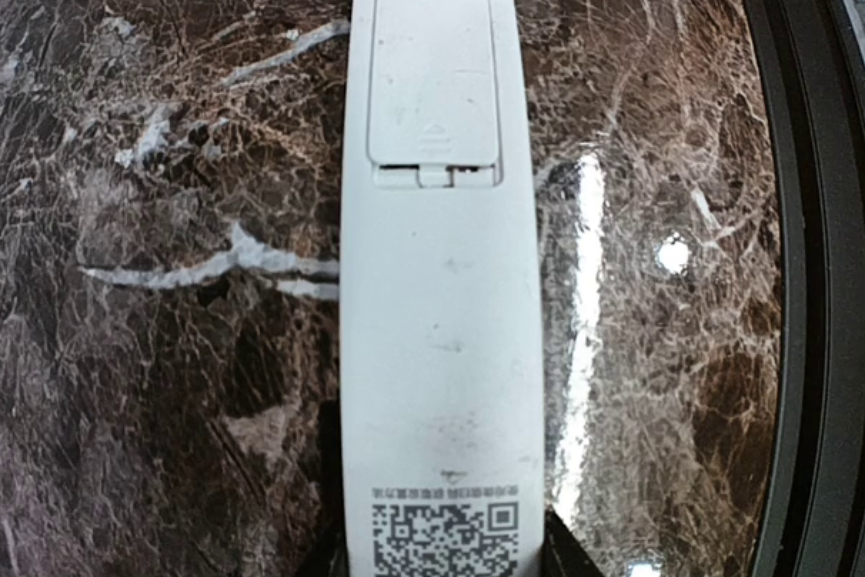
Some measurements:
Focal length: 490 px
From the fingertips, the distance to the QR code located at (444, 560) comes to 0.016 m.
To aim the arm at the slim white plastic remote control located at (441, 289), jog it 0.001 m left and 0.051 m up.
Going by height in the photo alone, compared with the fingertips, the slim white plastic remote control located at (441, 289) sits higher.
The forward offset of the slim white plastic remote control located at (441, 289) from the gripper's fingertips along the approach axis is 0.013 m.
